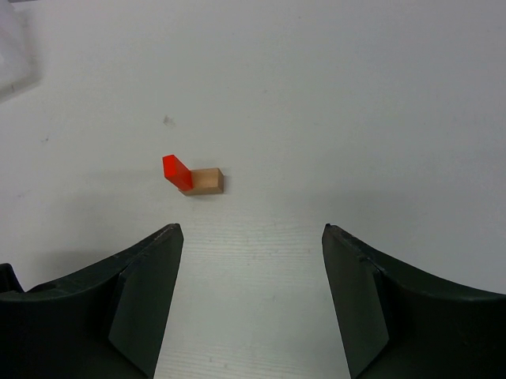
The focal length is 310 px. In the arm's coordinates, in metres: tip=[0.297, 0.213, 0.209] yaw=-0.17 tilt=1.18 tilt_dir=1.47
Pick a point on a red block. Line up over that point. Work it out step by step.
Red block: pixel (176, 173)
Going straight down, the gripper lands at: (285, 266)
Gap right in the picture ≈ -0.104 m
Gap up in the picture ≈ 0.089 m
Picture right, in the arm's axes = (cos(yaw), sin(yaw)) = (cos(-0.17), sin(-0.17)) = (0.986, -0.169)
Picture up, in the arm's axes = (-sin(yaw), cos(yaw)) = (0.169, 0.986)
Move = gap right × picture right + gap up × picture up = -0.104 × (0.986, -0.169) + 0.089 × (0.169, 0.986) = (-0.088, 0.105) m
New position = tip + move = (0.297, 0.213) + (-0.088, 0.105) = (0.209, 0.318) m
Distance to move = √((-0.088)² + 0.105²) = 0.137 m
Lined up before the move (within 0.02 m)? 0.137 ≥ 0.02, so no
